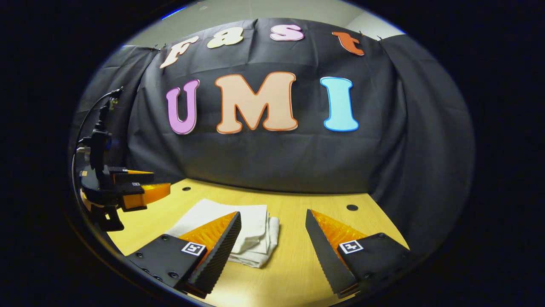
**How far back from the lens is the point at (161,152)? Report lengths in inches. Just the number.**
24.8

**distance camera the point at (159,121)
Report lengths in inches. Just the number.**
22.4

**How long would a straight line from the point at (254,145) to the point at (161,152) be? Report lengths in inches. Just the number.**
24.0

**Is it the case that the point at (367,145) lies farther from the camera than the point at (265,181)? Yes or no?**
no

